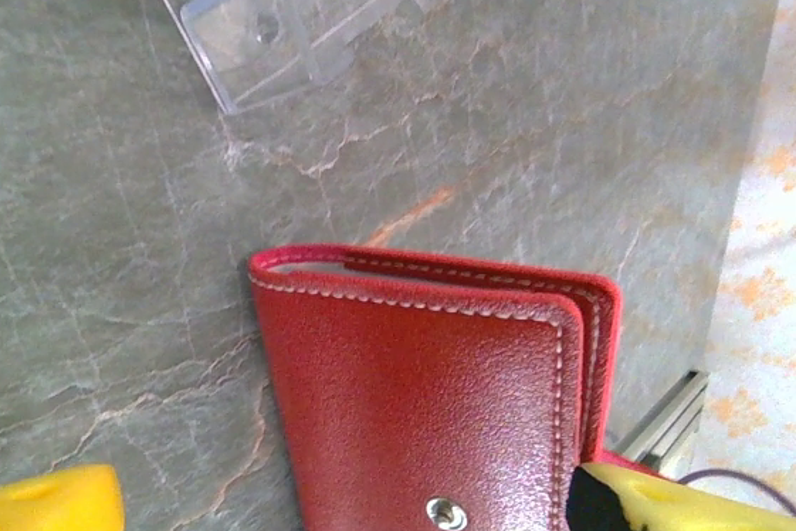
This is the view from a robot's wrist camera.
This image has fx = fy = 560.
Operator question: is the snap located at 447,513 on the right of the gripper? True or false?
True
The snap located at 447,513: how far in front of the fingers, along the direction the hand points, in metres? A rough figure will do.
0.02 m
